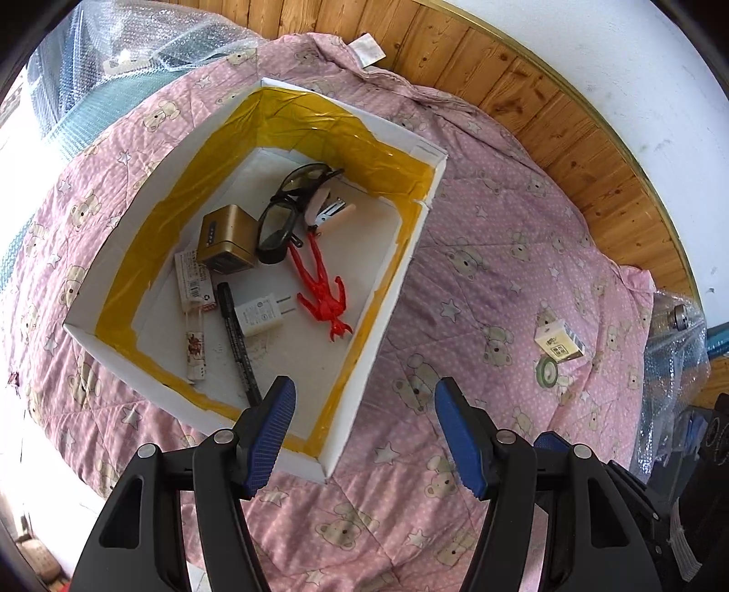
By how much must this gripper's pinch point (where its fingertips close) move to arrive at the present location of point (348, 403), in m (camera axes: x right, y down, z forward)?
(-0.010, 0.028, 0.044)

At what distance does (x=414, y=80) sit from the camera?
0.39 m

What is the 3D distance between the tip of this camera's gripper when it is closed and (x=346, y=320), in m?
0.16

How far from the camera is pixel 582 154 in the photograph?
34.8cm

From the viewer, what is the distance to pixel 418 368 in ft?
0.99

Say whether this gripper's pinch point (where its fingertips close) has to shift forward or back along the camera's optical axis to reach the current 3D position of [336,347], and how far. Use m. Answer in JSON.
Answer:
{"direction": "forward", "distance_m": 0.150}

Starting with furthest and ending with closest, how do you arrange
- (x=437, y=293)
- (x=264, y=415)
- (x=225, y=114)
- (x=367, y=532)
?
(x=437, y=293) → (x=367, y=532) → (x=225, y=114) → (x=264, y=415)

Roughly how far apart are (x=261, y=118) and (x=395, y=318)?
0.29m

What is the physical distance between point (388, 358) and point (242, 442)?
0.23 metres

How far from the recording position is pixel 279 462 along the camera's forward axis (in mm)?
139

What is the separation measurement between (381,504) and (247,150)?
445mm

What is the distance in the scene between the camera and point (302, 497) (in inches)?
9.13

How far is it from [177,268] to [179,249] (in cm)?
2.3

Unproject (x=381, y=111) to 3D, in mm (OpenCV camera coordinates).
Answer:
(27, -320, 372)

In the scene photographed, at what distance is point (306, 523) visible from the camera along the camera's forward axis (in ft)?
0.74

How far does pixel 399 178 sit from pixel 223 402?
0.31m

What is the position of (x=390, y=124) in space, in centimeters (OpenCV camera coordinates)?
(2.6, -18.3, 23.4)

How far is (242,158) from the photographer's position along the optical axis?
28.9 centimetres

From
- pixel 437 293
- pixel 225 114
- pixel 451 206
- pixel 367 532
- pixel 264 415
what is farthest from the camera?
pixel 451 206

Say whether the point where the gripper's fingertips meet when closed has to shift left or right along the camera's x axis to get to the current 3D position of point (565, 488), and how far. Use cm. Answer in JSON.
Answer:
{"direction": "right", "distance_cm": 6.0}

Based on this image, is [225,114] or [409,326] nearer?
[225,114]

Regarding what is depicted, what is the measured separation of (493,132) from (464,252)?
0.877 ft

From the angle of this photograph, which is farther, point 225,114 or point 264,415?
point 225,114

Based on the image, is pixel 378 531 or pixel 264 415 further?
pixel 378 531

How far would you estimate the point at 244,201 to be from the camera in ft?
0.94

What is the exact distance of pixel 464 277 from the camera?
348 mm

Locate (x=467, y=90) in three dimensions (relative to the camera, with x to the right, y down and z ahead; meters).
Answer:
(0.188, -0.397, 0.368)
